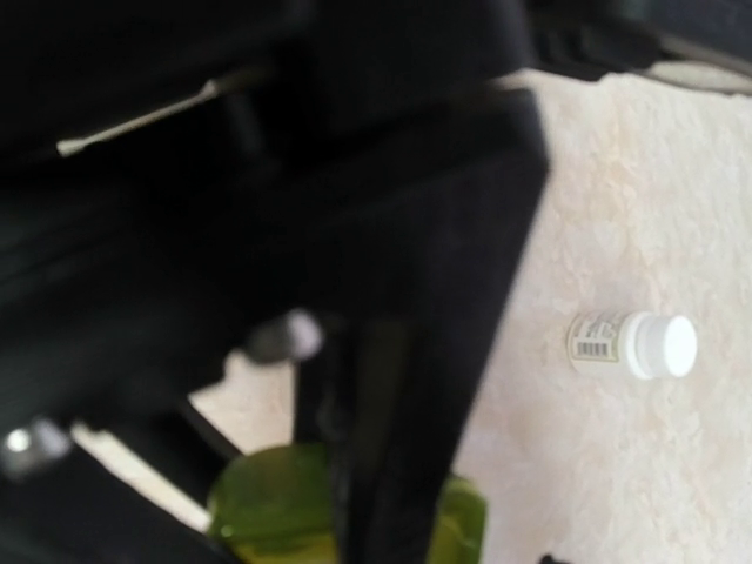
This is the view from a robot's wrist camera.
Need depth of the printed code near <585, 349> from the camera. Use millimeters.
287 mm.
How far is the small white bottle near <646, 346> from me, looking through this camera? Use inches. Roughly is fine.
Maybe 10 in.
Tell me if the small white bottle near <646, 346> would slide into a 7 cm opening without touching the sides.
yep
